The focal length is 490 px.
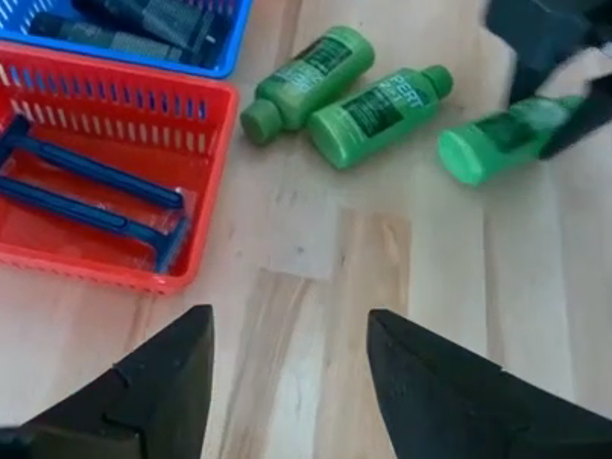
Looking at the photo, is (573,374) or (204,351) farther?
(573,374)

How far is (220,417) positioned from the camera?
26.2 centimetres

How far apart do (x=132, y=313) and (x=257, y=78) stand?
0.20 m

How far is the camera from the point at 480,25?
459mm

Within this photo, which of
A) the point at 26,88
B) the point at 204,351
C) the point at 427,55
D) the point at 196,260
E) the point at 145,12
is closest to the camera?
the point at 204,351

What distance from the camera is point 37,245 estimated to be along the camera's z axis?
0.888ft

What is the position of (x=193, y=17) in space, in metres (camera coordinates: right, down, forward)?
(-0.078, -0.146, 0.336)

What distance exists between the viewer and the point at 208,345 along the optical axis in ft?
0.30

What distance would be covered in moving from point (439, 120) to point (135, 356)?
0.36 meters

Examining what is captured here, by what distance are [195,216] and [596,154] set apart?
0.33 m

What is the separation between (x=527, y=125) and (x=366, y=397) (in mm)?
199

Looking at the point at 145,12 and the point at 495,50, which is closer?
the point at 145,12

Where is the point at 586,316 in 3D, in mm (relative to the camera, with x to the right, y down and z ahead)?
(187, 59, 351)

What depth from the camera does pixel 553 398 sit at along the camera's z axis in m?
0.07

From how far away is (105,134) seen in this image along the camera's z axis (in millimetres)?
297

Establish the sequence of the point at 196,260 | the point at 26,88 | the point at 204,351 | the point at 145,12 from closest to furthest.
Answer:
the point at 204,351, the point at 196,260, the point at 26,88, the point at 145,12

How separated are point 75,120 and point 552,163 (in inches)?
13.92

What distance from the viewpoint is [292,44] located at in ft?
1.33

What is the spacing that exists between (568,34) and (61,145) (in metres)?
0.28

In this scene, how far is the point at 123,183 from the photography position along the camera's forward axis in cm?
28.0

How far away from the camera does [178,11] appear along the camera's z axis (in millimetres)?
333

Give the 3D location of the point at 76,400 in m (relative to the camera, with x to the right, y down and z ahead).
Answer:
(-0.030, 0.023, 0.061)

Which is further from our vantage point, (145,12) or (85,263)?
(145,12)
